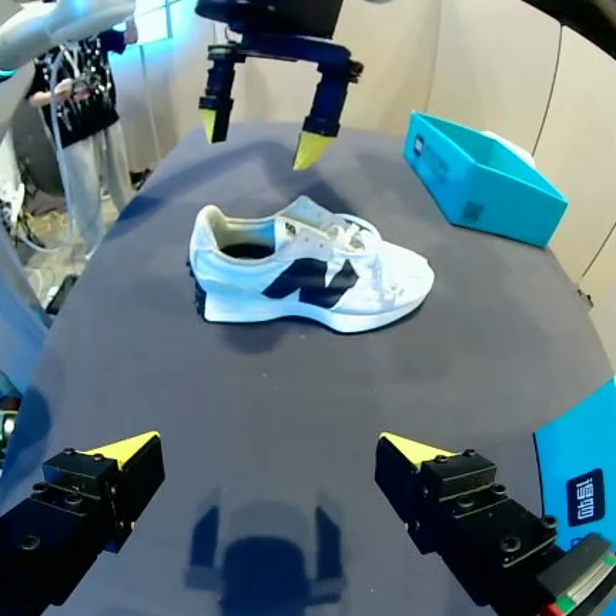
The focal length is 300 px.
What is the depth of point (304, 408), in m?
0.29
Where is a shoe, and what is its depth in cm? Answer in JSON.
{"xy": [308, 270], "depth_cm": 29.2}
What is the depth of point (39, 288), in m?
1.47
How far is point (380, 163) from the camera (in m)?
0.63
